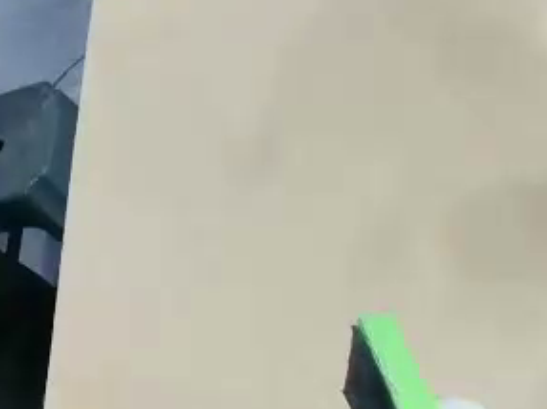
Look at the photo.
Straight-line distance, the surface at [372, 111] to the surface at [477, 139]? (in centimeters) The distance is about 6.3 centimeters.
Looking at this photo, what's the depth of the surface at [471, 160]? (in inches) I'd estimate 13.9 inches.
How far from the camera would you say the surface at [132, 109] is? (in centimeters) Looks like 44.6 centimeters.
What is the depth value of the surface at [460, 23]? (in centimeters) Maybe 40.2 centimeters.
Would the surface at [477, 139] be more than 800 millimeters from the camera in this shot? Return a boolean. False
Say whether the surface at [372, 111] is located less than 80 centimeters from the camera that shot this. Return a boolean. True
